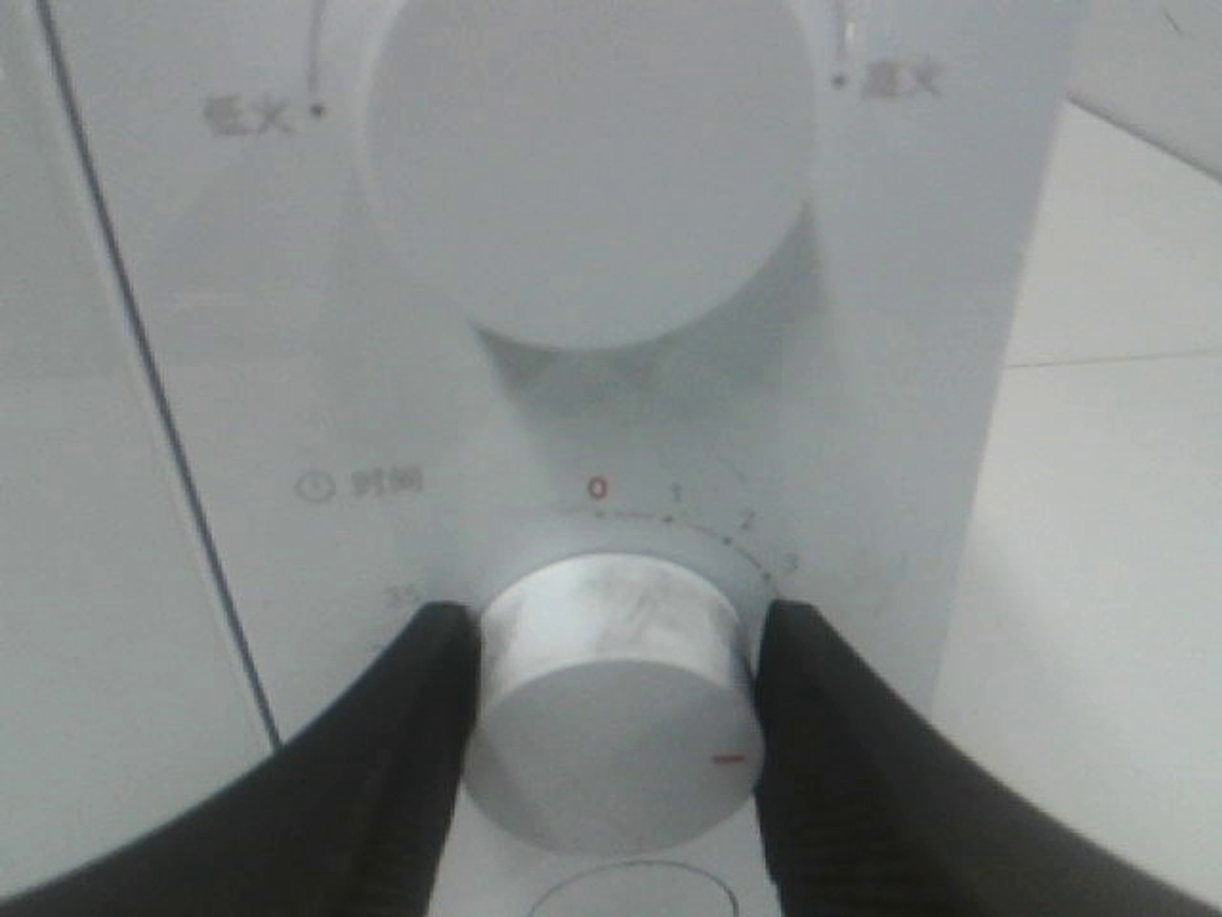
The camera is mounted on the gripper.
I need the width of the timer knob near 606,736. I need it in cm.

About 3.0 cm

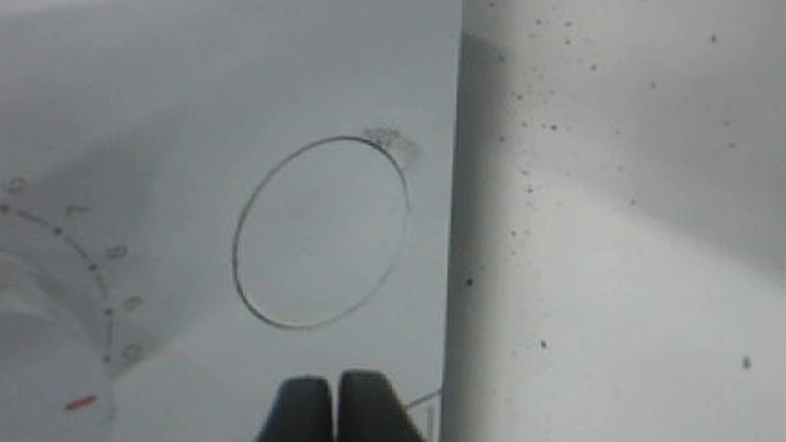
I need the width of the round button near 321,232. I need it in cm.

About 3.3 cm

